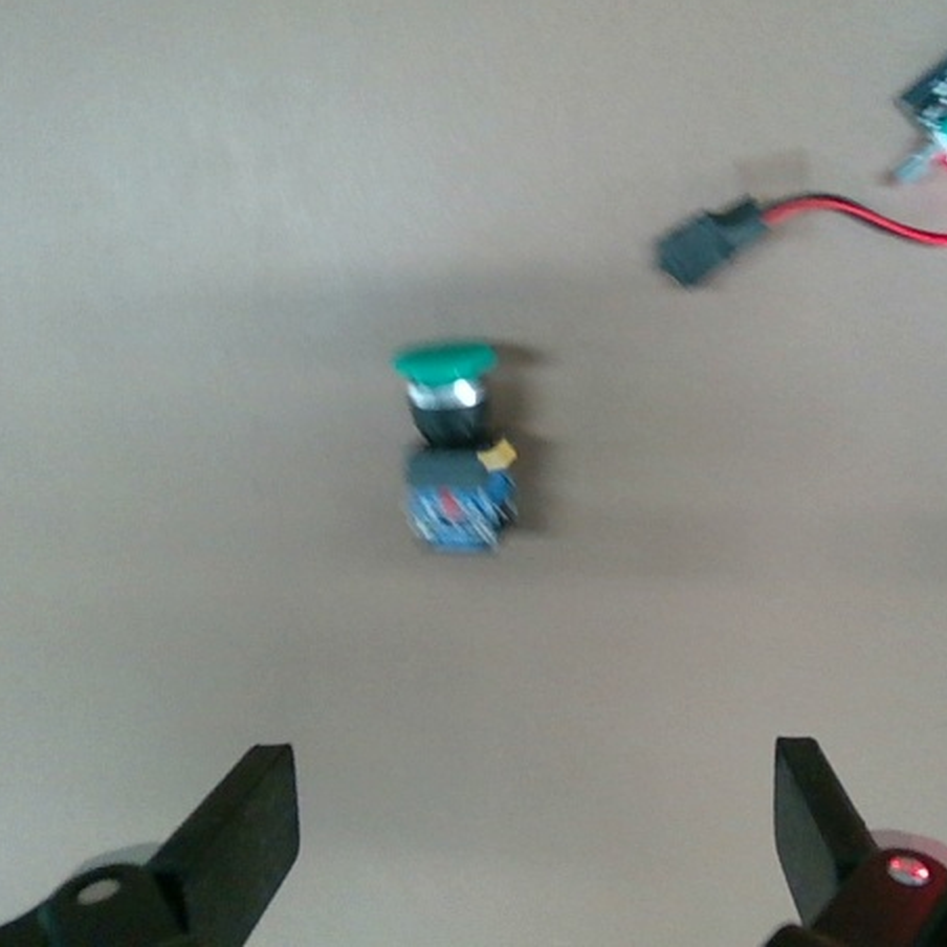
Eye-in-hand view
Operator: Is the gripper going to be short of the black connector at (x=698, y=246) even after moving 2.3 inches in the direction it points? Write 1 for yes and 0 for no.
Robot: 1
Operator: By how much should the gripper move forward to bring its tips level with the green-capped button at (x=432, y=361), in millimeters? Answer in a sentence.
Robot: The remaining forward travel before the fingers are even with the green-capped button at (x=432, y=361) is 147 millimeters.
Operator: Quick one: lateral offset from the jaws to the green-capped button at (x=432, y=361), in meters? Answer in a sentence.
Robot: Lining my fingers up with the green-capped button at (x=432, y=361) takes a sideways move of 0.049 meters to the left.
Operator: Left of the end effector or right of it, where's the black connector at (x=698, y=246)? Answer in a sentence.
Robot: Horizontally, the black connector at (x=698, y=246) is offset from the gripper to the right.
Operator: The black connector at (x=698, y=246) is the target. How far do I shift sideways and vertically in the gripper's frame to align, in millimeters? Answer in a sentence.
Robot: The gripper should go 47 millimeters to the right and 123 millimeters up.
